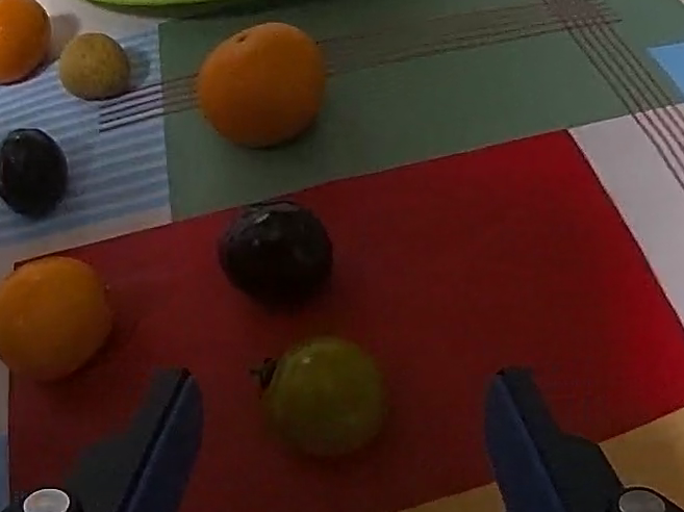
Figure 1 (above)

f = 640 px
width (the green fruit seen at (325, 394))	2.8 cm.
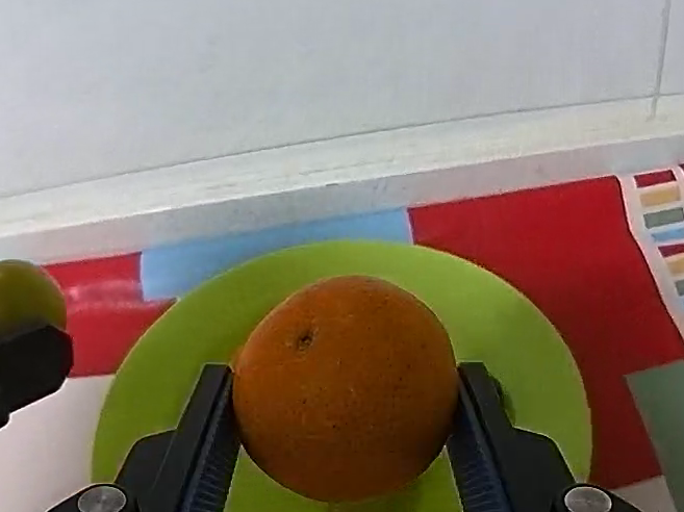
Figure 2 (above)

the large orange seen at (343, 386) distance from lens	9.9 cm.
